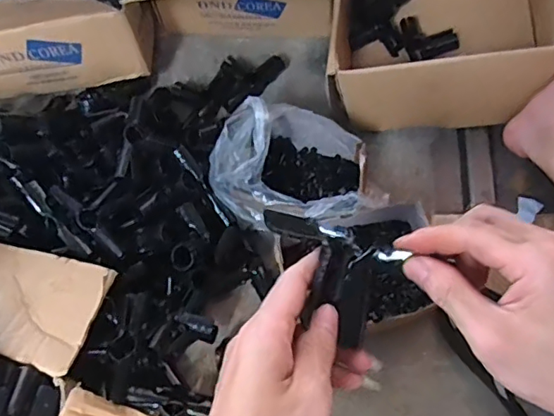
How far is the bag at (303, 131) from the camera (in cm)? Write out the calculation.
Edge pixels: (215, 196), (387, 196)
Actual size ~ 25.7 cm
Size in the image = 387 - 215 = 172 px
Focal length ~ 530 px
Depth = focal length * actual size / size in the image = 530 * 25.7 / 172 = 79.2 cm
